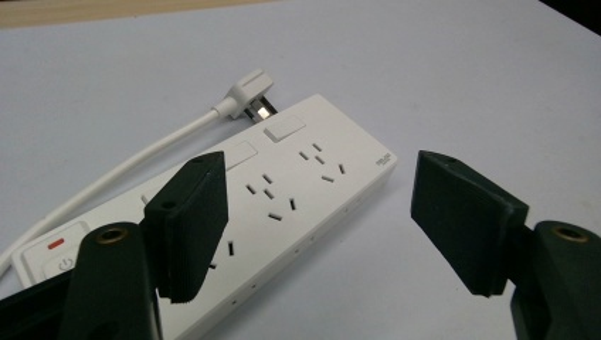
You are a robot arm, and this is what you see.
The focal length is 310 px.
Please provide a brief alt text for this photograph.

White power strip between dark gripper jaws

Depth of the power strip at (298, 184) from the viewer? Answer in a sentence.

The depth of the power strip at (298, 184) is 0.193 m.

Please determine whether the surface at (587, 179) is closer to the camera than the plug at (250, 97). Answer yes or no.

no

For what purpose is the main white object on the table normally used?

Supplying electricity to several devices

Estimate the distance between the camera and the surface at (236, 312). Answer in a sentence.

Measured from the camera, the surface at (236, 312) is 0.168 m away.

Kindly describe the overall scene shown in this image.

A white power strip with several sockets lies on a pale surface, with its cable and plug resting behind it. A small red element is visible near one end of the strip. The two dark jaws of a gripper extend into the view from the left and right.

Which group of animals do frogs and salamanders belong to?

Frogs and salamanders are amphibians.

